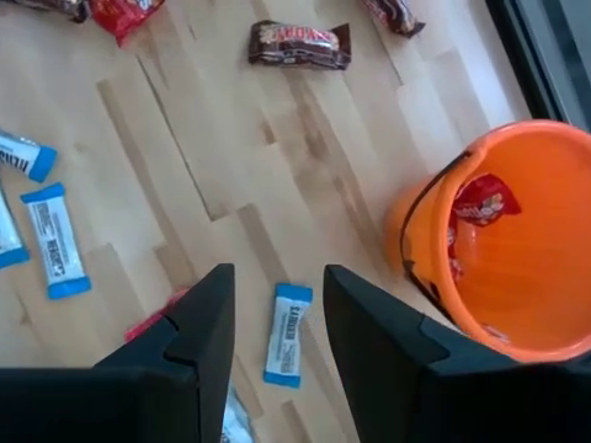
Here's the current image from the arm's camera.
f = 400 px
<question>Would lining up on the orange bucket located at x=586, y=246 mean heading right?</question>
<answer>Yep.</answer>
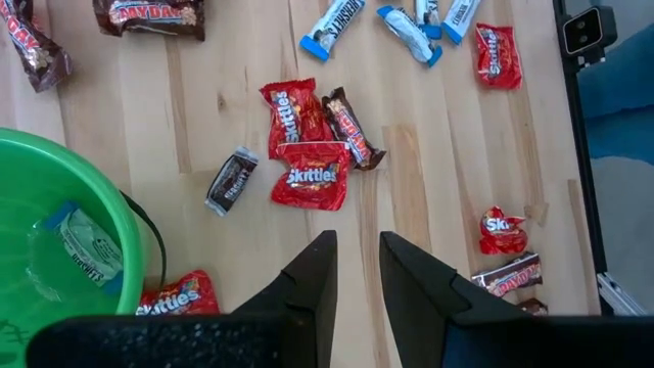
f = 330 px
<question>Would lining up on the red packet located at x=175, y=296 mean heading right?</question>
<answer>Nope.</answer>
